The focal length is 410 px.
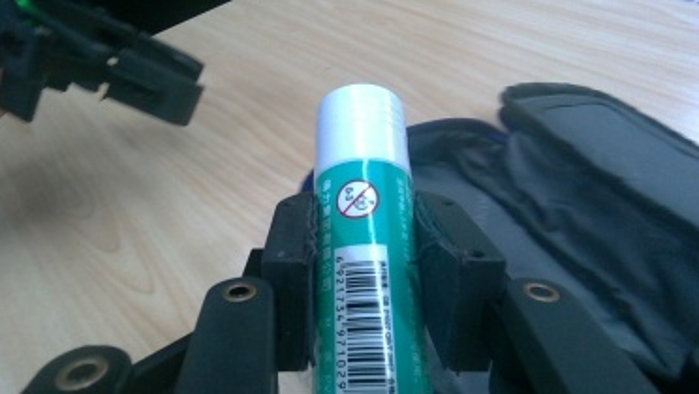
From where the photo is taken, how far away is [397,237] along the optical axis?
9.0cm

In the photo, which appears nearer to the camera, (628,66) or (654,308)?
(654,308)

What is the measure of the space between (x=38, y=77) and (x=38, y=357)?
0.417ft

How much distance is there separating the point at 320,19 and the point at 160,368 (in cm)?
39.4

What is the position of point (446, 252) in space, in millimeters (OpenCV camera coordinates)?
(18, 10, 77)

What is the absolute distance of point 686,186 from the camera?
19.5cm

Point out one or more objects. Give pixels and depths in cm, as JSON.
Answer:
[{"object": "green glue stick", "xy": [363, 250], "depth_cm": 8.6}]

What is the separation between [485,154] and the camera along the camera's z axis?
0.240m

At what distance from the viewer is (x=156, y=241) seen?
0.225 meters

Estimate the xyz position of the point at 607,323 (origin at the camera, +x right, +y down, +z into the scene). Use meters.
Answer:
(0.111, 0.055, 0.180)

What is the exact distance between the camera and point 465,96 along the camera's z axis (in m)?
0.306

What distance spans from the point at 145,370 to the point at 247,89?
0.961ft

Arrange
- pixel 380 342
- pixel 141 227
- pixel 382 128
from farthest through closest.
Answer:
pixel 141 227 → pixel 382 128 → pixel 380 342

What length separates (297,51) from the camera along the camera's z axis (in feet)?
1.179

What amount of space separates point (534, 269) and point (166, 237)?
0.639 feet

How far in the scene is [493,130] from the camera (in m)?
0.237

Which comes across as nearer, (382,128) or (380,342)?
(380,342)

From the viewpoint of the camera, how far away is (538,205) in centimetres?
21.8
